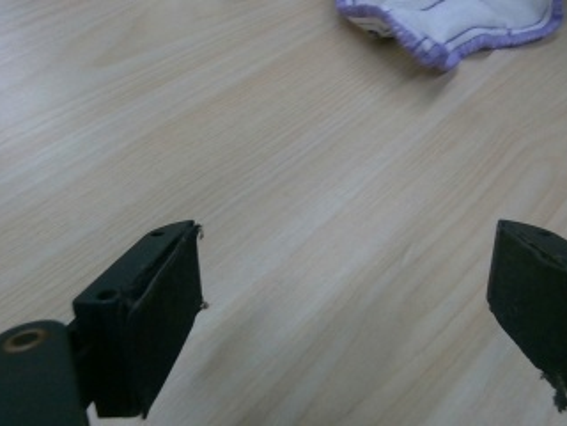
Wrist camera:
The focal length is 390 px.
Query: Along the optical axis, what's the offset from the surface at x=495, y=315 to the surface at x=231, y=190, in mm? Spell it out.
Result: sixty millimetres
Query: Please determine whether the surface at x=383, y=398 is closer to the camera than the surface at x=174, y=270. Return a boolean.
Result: false
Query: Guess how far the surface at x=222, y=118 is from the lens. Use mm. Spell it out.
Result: one hundred seventy millimetres
